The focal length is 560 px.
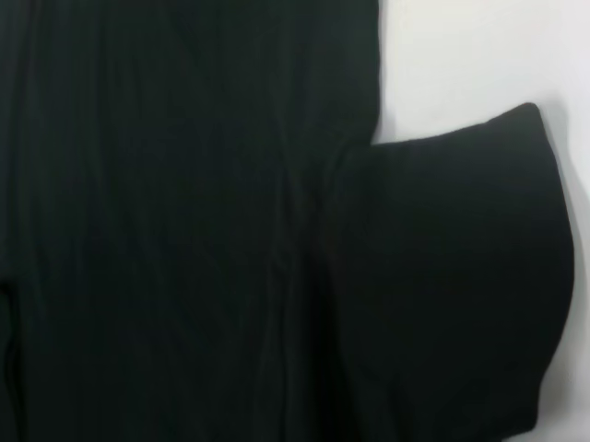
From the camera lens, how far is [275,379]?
10.26 inches

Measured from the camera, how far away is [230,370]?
281 mm

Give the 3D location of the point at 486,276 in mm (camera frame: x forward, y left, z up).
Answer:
(215, -71, -21)

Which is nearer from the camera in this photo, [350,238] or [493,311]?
[493,311]

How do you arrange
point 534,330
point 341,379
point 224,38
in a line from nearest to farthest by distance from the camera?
point 534,330
point 341,379
point 224,38

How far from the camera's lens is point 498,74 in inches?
9.14

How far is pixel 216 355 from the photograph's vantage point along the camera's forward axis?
0.288 meters

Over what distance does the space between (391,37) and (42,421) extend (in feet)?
1.047

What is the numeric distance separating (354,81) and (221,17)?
0.417 ft

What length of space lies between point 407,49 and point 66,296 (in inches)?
10.94

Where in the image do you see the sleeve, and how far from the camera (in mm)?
(460, 276), 222 mm

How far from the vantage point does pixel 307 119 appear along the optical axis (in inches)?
11.45

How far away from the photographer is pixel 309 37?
0.306m

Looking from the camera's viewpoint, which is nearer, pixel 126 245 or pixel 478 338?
pixel 478 338

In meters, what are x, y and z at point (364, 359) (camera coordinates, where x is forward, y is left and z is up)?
(0.239, -0.027, -0.059)

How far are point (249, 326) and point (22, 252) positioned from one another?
0.832ft

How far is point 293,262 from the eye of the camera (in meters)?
0.271

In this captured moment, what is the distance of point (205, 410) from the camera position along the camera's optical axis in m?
0.285
